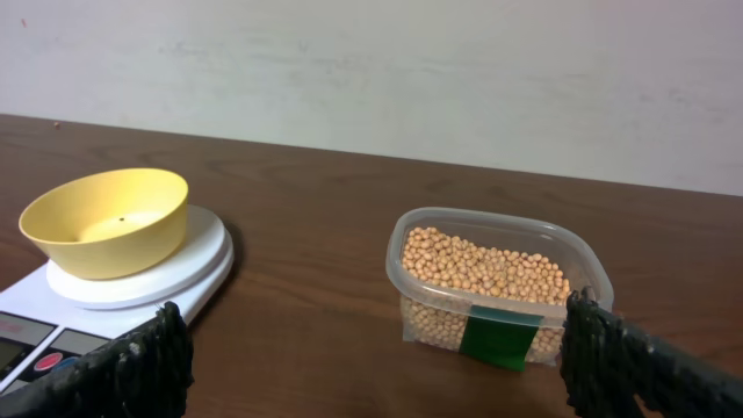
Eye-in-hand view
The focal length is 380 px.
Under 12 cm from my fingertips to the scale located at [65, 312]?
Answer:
no
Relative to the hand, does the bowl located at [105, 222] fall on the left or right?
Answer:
left
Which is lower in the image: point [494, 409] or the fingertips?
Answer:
point [494, 409]
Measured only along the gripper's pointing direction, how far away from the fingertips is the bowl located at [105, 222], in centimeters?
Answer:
22.5
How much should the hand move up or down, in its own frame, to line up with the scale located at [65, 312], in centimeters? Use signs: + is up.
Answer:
-11.7
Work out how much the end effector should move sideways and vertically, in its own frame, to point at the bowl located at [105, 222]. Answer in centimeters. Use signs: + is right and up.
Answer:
(-23.7, -8.0)
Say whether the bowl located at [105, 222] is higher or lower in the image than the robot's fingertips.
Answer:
higher
